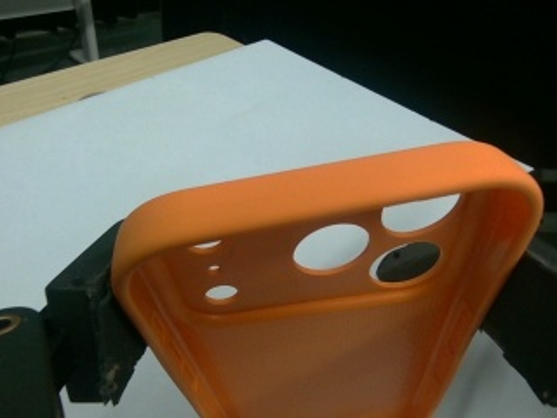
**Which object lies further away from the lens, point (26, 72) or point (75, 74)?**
Point (26, 72) is deeper.

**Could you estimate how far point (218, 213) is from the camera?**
Roughly 6.1 cm from the viewpoint.

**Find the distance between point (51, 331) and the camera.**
Depth: 6.6 cm.

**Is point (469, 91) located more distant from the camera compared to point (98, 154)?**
yes

